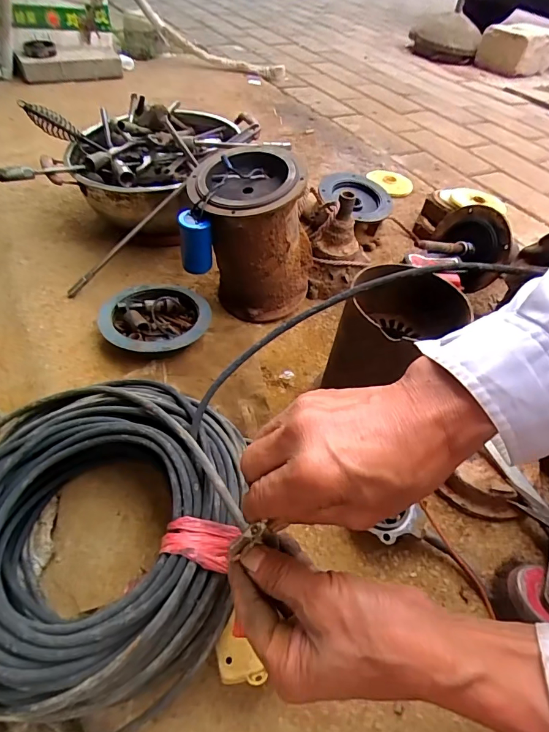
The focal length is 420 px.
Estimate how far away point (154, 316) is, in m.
0.582
